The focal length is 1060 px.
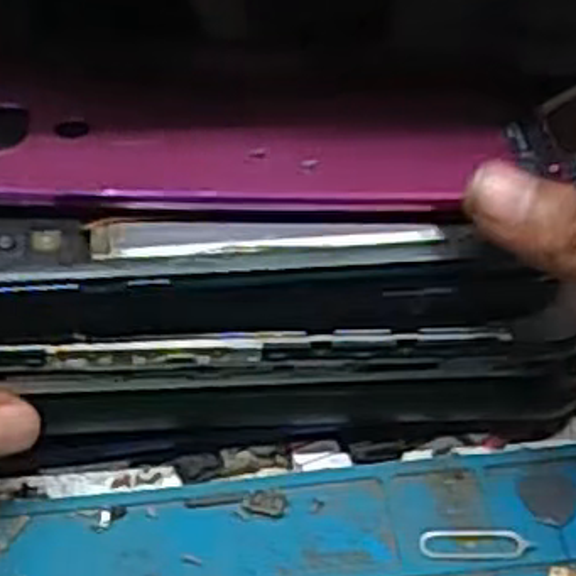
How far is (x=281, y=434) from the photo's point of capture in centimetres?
27.4

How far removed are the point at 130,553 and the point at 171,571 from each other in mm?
11

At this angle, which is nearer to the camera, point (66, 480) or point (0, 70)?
point (66, 480)

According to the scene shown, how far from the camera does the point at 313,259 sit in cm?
23.6

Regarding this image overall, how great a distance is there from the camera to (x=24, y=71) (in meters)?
0.29

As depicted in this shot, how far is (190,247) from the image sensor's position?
0.23m

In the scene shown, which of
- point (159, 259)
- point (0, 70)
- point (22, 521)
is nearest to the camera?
point (159, 259)

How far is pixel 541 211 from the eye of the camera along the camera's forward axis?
0.22m

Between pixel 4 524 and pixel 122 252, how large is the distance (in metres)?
0.08

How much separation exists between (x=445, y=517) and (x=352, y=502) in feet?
0.07

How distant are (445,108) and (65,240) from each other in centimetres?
10.7

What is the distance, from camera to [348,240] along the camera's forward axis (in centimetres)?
23.9

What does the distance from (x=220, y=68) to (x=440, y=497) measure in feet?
0.43

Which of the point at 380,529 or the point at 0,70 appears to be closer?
the point at 380,529

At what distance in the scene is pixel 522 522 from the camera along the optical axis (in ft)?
0.83

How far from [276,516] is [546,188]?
10.1cm

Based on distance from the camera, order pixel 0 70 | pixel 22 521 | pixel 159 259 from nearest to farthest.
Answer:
pixel 159 259 → pixel 22 521 → pixel 0 70

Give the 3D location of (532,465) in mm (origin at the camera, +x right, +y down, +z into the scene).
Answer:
(61, 45, 268)

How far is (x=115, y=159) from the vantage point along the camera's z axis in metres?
0.25

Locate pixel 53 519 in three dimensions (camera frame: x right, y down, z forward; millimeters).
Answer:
(-58, 57, 256)

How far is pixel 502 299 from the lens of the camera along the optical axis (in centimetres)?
25.2

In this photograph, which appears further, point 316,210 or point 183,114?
point 183,114

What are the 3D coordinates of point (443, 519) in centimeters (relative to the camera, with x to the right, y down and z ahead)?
(3.7, 5.6, 25.5)
